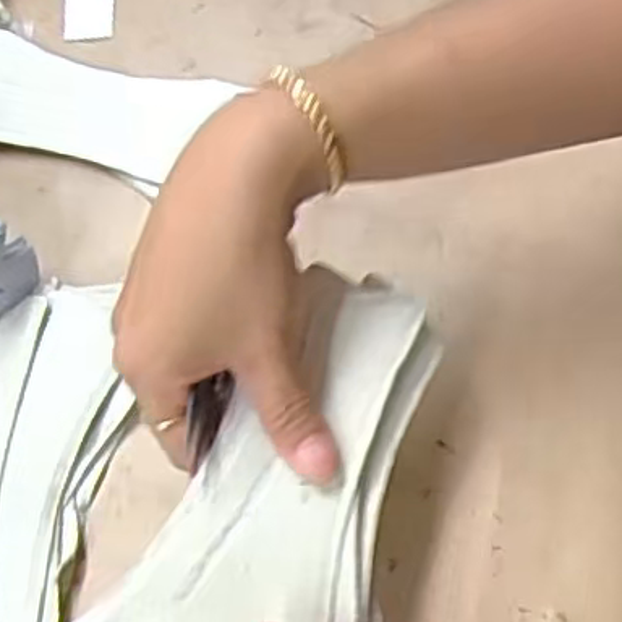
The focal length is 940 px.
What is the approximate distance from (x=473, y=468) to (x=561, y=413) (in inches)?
1.92

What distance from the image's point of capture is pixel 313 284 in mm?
368

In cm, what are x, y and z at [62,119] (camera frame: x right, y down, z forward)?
(-12.8, -9.9, 49.8)

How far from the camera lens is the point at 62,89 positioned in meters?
0.507

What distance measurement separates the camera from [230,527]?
0.331 m

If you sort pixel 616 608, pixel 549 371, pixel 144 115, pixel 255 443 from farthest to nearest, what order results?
1. pixel 144 115
2. pixel 549 371
3. pixel 616 608
4. pixel 255 443

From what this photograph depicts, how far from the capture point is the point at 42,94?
1.652 ft

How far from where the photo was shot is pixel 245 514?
333mm

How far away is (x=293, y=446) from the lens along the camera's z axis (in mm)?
333

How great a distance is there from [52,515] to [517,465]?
0.205 m

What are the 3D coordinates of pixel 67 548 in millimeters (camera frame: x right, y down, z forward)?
(-104, 102, 404)

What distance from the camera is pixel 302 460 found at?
333 millimetres

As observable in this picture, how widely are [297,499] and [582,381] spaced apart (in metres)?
0.164

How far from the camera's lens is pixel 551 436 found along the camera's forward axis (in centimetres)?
41.9

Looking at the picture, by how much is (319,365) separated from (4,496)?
0.502 feet

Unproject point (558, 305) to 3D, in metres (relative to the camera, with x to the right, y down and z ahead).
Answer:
(0.119, -0.003, 0.446)

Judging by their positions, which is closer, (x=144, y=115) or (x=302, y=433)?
(x=302, y=433)

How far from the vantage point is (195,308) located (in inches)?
12.24

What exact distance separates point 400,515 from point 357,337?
0.315 ft

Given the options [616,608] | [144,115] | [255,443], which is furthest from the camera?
[144,115]

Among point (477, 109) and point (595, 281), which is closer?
point (477, 109)

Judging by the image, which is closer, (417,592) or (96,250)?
(417,592)

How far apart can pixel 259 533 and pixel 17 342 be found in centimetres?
16.8
